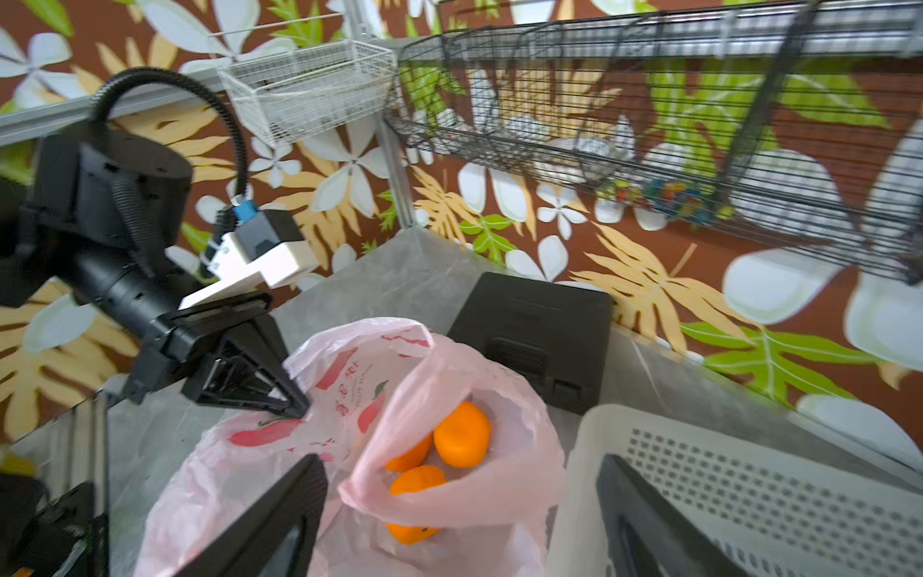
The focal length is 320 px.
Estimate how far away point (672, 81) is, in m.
0.352
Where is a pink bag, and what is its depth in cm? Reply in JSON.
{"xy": [357, 361], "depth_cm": 27.8}
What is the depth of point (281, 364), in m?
0.254
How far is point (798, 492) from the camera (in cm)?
29.0
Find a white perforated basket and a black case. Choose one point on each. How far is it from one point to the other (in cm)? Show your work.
White perforated basket: at (796, 518), depth ≈ 30.0 cm
Black case: at (536, 325), depth ≈ 49.5 cm
Difference across the image ≈ 24.4 cm
Depth difference = 49.5 − 30.0 = 19.5 cm
Total distance = √(difference across the image² + depth difference²) = √(24.4² + 19.5²) = 31.2 cm
